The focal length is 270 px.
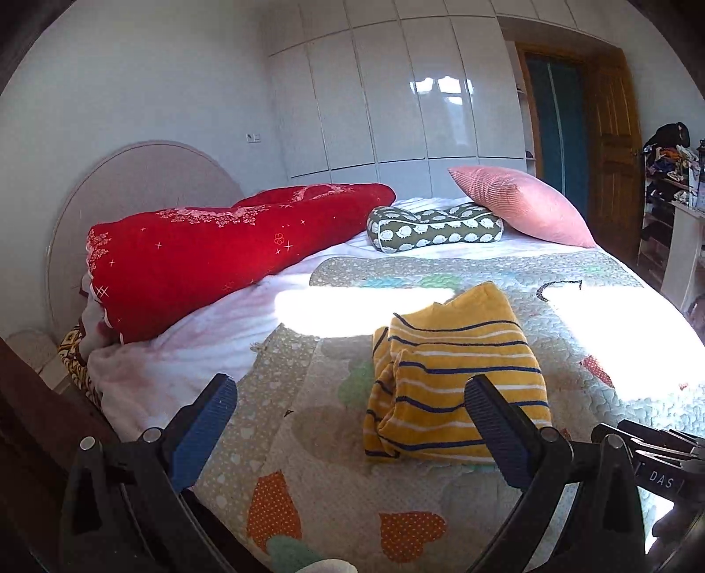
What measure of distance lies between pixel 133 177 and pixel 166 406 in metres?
1.245

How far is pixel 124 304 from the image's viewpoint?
0.443 meters

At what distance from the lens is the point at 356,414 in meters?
0.305

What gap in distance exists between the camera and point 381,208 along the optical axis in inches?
32.76

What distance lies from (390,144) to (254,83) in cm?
129.3

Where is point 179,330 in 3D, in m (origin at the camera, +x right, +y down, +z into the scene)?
(-0.401, 0.080, 0.540)

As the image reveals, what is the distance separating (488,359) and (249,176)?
2067mm

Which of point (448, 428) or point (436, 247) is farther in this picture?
point (436, 247)

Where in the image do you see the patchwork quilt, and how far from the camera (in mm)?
(335, 498), 204 mm

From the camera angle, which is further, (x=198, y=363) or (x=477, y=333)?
(x=198, y=363)

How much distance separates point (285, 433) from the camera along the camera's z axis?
0.277 m

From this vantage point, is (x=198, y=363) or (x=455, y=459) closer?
(x=455, y=459)

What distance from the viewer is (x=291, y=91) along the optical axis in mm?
1855

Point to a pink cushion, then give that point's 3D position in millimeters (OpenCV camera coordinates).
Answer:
[515,205], at (407, -225, 549)

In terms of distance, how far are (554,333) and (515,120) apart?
6.949ft

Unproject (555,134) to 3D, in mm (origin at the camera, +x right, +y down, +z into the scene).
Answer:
(2245, -1770, 1906)

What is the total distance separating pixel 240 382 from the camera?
36.4cm

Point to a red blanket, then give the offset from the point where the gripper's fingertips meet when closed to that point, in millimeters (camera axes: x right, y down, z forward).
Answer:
(212, 247), offset (-340, -156, 468)

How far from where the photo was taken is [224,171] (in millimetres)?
1545

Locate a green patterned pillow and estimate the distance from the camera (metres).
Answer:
(433, 228), 0.723 metres

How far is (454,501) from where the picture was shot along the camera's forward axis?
0.180m

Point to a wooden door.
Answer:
[612,141]
